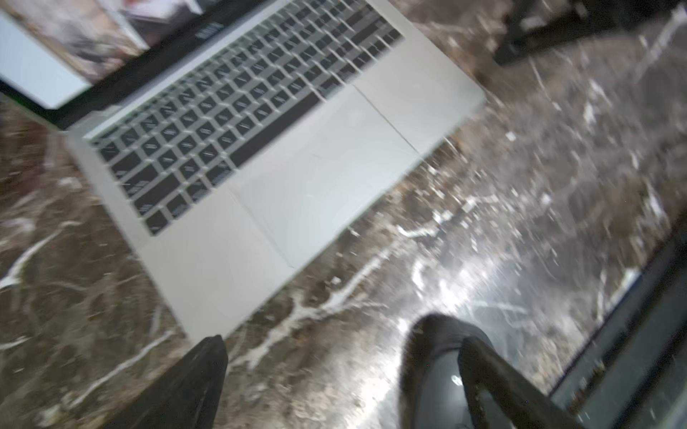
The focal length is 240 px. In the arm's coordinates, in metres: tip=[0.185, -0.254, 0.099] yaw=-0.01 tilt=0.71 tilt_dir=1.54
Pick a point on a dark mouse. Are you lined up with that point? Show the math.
Dark mouse: at (435, 356)
Spot straight below the gripper: (339, 314)
Error right in the image: about 0.062 m
Error up in the image: about -0.021 m
Image right, in the arm's axes = (cos(yaw), sin(yaw)) = (cos(-0.01), sin(-0.01)) = (1.000, -0.010)
Image up, in the arm's axes = (-sin(yaw), cos(yaw)) = (0.010, 1.000)
Move = error right * image right + error up * image up = 0.062 * (1.000, -0.010) + (-0.021) * (0.010, 1.000) = (0.062, -0.022) m
Target = tip + move = (0.185, -0.254) + (0.062, -0.022) = (0.247, -0.276) m
Length of the move = sqrt(0.062^2 + (-0.022)^2) = 0.066 m
Lined up (within 0.02 m)? 0.066 >= 0.02, so no
